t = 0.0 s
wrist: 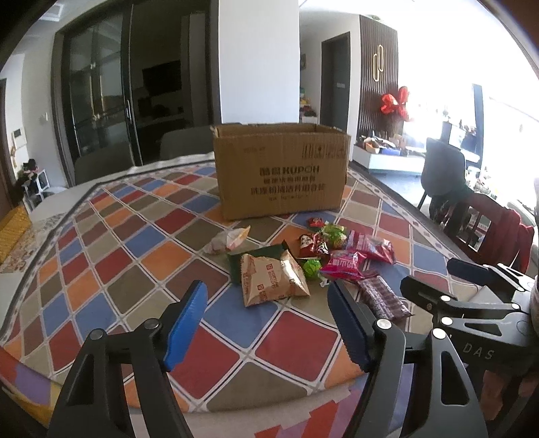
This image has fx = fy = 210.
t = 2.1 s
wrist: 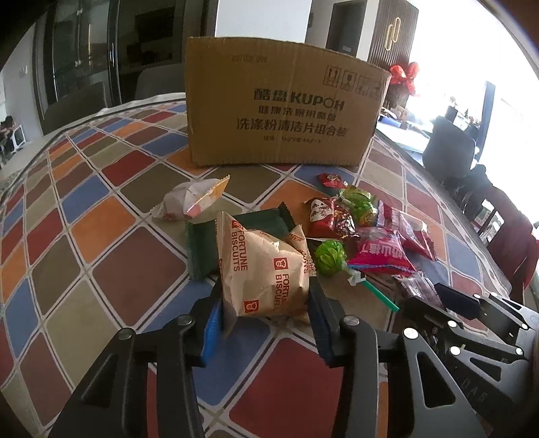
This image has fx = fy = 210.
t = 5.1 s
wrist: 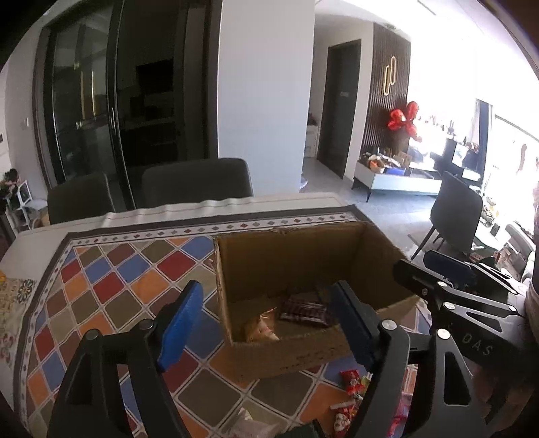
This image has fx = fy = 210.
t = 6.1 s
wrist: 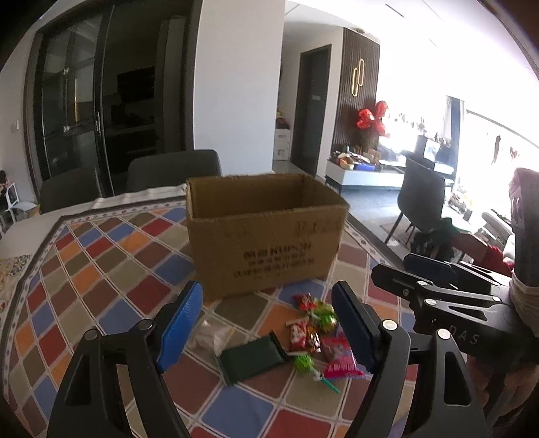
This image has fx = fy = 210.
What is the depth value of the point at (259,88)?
121.7 centimetres
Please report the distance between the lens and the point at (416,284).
10.4 centimetres
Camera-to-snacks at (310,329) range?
26.7 centimetres
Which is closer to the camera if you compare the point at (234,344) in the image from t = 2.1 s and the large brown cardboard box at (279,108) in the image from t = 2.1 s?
the point at (234,344) in the image from t = 2.1 s
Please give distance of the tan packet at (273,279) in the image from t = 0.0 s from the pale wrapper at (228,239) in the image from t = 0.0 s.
8.6 centimetres
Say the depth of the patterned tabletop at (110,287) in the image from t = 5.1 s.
33.2 centimetres
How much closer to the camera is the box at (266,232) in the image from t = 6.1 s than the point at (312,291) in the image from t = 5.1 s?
9.0 centimetres
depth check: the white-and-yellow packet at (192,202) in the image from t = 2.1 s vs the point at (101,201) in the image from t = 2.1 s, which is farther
the point at (101,201) in the image from t = 2.1 s
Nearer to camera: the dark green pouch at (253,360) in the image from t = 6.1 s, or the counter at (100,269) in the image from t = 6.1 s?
the dark green pouch
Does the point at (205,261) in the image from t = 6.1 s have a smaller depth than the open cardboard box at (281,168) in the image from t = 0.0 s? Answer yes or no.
yes
